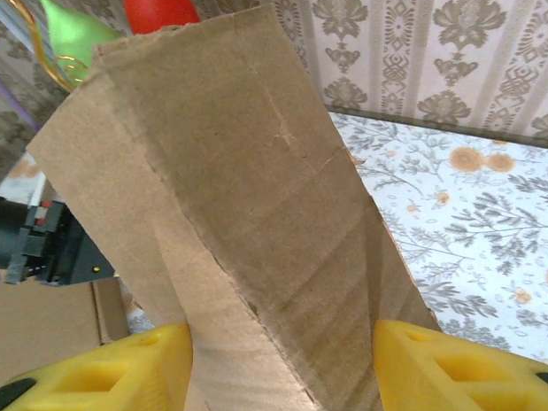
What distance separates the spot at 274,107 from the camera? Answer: Its depth is about 8.3 cm.
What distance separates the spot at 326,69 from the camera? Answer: Its depth is about 50.0 cm.
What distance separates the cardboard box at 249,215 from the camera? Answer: Its depth is about 7.4 cm.
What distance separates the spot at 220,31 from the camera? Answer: Its depth is about 7.6 cm.
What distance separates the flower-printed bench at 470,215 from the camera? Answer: Its depth is about 42.3 cm.
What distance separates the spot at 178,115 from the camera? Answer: Its depth is about 6.7 cm.
